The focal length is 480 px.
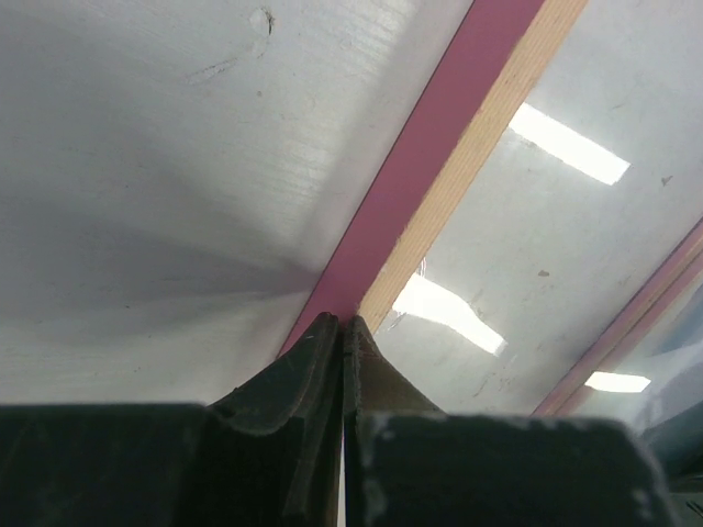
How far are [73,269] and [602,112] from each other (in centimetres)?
19.5

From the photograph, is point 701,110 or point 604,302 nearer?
point 701,110

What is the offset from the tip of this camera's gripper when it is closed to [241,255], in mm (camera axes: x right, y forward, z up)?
(-29, -14, 21)

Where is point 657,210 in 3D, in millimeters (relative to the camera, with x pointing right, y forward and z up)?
(188, 286, 33)

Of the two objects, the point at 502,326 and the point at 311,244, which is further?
the point at 502,326

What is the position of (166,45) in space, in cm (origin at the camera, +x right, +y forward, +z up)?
(-3.6, 9.4, 4.3)

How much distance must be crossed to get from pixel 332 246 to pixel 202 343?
51 millimetres

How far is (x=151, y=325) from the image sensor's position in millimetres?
134

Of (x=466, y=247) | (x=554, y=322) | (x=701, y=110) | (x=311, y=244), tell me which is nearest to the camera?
(x=311, y=244)

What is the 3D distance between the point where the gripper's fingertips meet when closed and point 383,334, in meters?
0.058

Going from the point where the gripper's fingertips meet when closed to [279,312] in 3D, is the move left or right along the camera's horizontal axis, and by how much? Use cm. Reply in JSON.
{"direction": "left", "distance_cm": 2.1}

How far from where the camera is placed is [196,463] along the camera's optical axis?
37 mm

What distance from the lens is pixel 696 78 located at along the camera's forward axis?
8.42 inches

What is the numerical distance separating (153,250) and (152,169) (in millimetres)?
22

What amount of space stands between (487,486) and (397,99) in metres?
0.118

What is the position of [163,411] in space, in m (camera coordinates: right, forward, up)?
(-0.013, 0.034, -0.011)

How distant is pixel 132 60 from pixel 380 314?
0.320ft

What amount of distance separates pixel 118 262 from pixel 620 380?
43.9 cm

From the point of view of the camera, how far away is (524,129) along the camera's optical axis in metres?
0.170

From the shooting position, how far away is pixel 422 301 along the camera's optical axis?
204mm

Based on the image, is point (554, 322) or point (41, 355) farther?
point (554, 322)

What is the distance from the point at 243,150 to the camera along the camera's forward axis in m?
0.116

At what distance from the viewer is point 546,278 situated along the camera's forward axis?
0.260m

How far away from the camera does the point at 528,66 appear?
4.98 inches

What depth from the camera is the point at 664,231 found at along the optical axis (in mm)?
316

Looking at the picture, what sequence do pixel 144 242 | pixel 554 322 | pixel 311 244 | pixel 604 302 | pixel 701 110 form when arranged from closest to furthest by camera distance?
1. pixel 144 242
2. pixel 311 244
3. pixel 701 110
4. pixel 554 322
5. pixel 604 302

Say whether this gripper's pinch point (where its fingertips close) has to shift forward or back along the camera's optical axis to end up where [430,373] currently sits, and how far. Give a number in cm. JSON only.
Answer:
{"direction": "forward", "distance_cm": 10.5}
